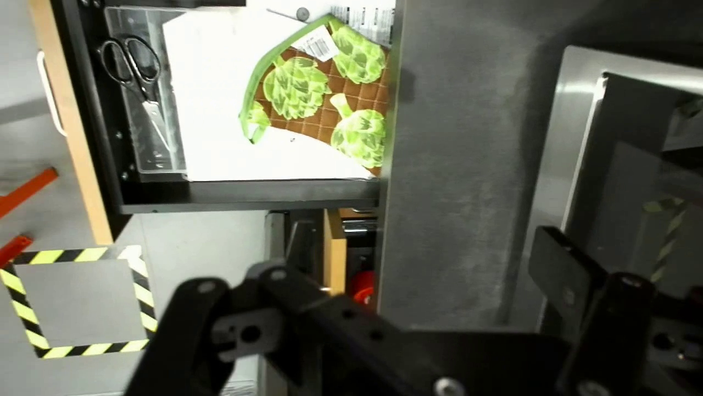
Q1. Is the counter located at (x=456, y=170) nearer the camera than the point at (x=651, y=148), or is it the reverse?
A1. the point at (x=651, y=148)

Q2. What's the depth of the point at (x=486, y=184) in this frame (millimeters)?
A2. 453 millimeters

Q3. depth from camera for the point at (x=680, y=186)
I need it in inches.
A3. 10.8 inches

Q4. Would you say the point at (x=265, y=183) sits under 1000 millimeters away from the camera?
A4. yep

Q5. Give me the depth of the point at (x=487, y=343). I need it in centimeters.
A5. 9.3 centimeters

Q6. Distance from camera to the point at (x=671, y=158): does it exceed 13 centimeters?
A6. yep

